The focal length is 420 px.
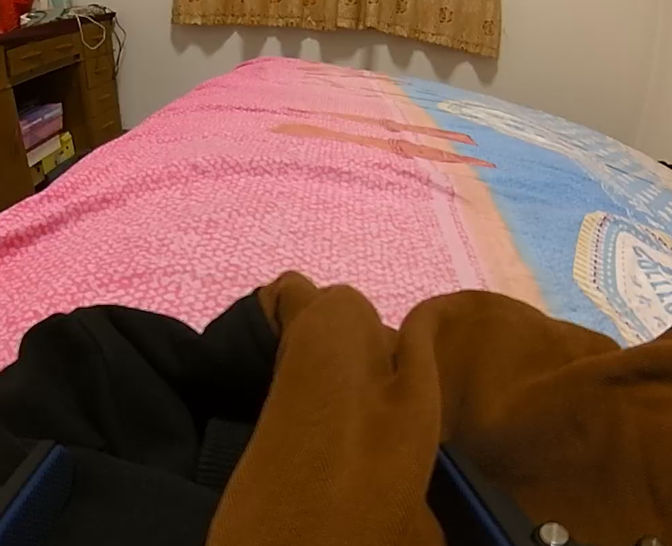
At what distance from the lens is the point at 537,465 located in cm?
9.3

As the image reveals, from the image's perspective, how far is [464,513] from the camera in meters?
0.08

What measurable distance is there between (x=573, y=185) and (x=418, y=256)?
382 mm

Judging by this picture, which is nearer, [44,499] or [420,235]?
[44,499]

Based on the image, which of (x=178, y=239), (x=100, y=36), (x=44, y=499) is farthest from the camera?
(x=100, y=36)

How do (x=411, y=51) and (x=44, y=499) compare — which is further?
(x=411, y=51)

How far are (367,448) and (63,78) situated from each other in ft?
6.62

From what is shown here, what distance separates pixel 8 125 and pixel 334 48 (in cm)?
144.4

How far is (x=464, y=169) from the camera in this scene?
1.470ft

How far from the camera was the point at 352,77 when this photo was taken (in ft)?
2.96

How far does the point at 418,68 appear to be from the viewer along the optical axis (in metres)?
1.84

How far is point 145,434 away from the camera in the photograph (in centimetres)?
11.4

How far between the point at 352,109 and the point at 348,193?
0.34 meters

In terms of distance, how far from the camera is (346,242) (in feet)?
0.91

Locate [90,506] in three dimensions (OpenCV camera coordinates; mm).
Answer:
(-58, 57, 77)

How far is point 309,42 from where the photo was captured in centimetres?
178.8

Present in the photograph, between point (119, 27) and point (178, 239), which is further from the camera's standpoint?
point (119, 27)

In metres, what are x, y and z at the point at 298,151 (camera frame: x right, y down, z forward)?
(-0.032, -0.118, 0.394)

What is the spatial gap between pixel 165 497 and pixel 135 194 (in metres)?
0.26

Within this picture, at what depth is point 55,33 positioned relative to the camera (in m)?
1.21

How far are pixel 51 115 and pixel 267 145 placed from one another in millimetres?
1554

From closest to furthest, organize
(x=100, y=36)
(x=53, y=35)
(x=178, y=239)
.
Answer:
(x=178, y=239) → (x=53, y=35) → (x=100, y=36)

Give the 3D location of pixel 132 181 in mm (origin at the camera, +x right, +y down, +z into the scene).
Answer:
(-155, -77, 296)
